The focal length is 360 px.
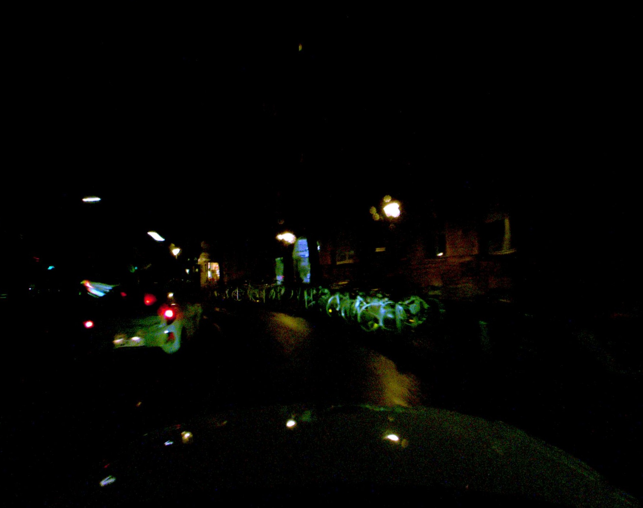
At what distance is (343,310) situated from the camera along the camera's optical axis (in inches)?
385

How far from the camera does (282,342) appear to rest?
7.75 m

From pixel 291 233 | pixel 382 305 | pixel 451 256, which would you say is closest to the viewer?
pixel 382 305

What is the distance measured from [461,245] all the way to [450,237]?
0.80 metres

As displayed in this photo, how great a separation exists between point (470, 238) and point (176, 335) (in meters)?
10.3

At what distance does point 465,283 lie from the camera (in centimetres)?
1275

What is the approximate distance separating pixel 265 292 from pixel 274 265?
8427 mm

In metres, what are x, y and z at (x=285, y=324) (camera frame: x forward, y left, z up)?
(10.32, 1.05, -2.03)

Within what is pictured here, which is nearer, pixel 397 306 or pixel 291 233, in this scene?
pixel 397 306

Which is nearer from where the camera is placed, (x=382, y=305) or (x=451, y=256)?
(x=382, y=305)

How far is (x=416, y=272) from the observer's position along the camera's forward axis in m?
15.4

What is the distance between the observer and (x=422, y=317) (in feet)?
29.0

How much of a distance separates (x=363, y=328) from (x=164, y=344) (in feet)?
15.3

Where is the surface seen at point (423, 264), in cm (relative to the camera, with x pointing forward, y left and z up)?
(1501, -429, -45)

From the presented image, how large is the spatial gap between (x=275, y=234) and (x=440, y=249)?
14042 millimetres

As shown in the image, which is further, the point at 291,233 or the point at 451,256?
the point at 291,233

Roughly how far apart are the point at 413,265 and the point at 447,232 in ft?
7.51

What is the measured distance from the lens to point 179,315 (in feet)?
20.9

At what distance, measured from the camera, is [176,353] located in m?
5.93

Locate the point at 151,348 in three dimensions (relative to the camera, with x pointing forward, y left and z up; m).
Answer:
(5.85, 2.79, -1.52)

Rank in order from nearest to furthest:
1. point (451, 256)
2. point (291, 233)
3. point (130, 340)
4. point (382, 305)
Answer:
point (130, 340)
point (382, 305)
point (451, 256)
point (291, 233)

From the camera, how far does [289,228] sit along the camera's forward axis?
2369 cm

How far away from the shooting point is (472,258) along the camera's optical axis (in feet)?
40.3
